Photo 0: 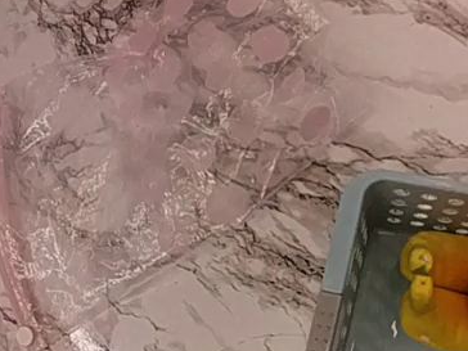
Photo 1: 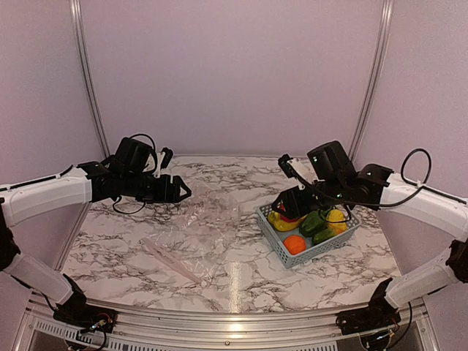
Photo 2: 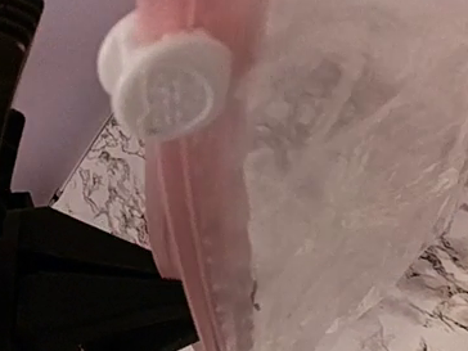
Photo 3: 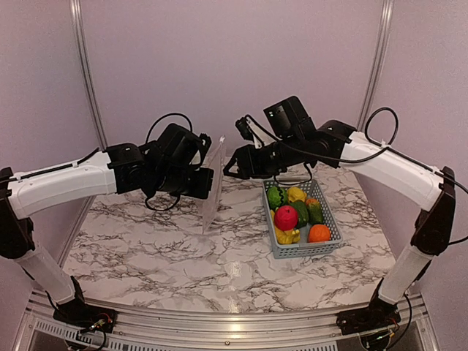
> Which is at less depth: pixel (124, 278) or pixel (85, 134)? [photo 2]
Pixel (124, 278).
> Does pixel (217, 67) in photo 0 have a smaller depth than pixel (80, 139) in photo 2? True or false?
True.
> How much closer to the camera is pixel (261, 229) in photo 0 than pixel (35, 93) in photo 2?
312mm.
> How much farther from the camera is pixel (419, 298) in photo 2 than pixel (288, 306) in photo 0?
47mm.
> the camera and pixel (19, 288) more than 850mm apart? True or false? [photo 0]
False.
